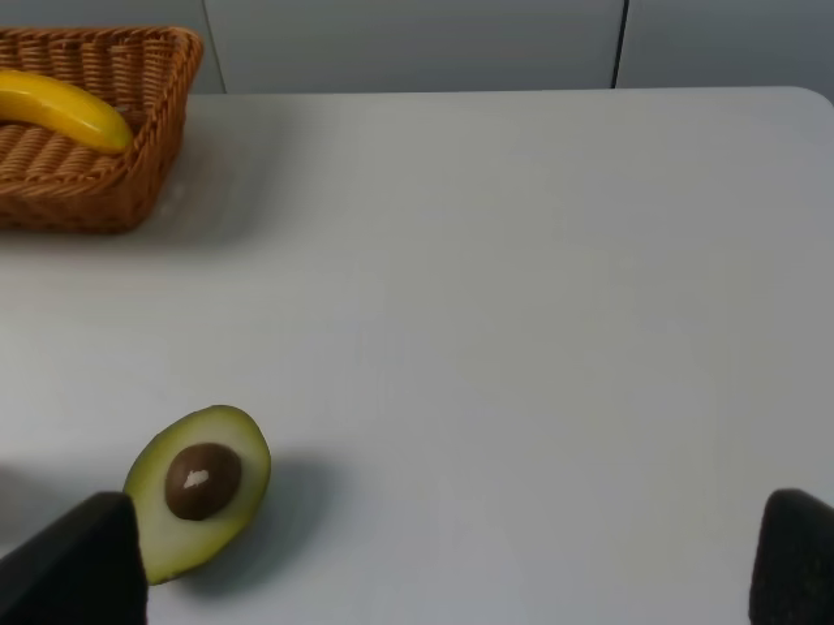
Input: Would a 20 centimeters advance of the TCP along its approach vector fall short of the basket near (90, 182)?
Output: yes
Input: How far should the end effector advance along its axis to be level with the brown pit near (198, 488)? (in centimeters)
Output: 21.9 centimeters in the pointing direction.
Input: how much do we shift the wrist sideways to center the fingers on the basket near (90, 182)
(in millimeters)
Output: About 207 millimeters left, I think.
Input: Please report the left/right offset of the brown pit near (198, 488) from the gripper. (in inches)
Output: Just about 4.2 inches left.
